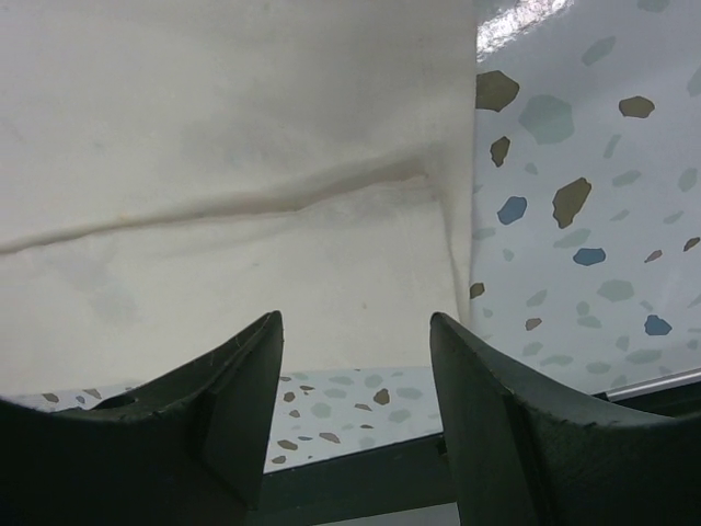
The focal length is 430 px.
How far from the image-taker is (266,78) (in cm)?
16.8

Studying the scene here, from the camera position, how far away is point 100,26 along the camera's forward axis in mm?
159

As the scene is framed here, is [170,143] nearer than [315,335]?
Yes

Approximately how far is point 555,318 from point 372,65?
0.172m

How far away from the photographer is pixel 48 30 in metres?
0.161

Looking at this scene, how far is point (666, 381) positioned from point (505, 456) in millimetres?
273

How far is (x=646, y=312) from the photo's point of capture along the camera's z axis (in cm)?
23.9

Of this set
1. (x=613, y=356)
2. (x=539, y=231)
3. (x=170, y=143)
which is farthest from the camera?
(x=613, y=356)

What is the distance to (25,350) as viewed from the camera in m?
0.297

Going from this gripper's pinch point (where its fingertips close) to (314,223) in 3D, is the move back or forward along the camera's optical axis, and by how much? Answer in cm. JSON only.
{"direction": "forward", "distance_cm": 6.2}

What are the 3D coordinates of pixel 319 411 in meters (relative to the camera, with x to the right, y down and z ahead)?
(-0.030, 0.108, 0.327)

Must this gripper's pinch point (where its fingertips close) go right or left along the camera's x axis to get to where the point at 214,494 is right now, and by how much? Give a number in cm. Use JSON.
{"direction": "left", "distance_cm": 2.6}

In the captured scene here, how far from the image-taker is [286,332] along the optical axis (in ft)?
0.880

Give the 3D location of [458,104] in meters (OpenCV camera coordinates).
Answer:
(0.039, -0.066, 0.171)

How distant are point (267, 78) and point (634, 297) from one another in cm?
21.6

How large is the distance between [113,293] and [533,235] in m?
0.236

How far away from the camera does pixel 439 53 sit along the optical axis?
0.158 metres

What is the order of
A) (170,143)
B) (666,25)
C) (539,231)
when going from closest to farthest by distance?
(666,25) < (170,143) < (539,231)

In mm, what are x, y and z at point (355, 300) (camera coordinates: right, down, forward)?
(-2, 18, 246)

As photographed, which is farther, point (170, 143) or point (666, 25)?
point (170, 143)

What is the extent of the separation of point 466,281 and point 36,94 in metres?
0.214

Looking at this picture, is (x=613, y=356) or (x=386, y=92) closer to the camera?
(x=386, y=92)

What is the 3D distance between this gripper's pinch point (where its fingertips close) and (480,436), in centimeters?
6.8

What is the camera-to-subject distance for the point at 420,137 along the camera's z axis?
0.592 feet

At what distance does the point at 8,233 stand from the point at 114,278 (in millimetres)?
57

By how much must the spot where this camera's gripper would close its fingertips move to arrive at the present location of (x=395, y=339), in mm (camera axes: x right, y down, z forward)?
(24, 25, 117)

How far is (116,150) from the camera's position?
19.2cm
